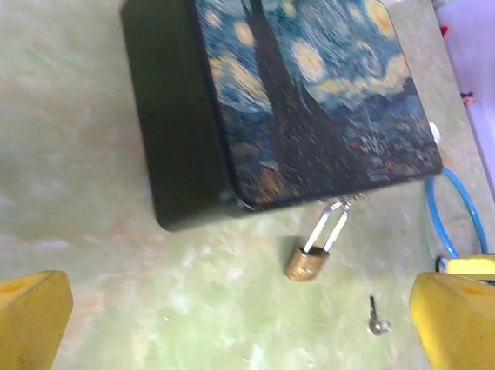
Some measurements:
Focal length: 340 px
### From the fingertips, how far forward (along the gripper axis) is the padlock?
12.1cm ahead.

### gripper to the padlock: go left or go right?
The padlock? right.

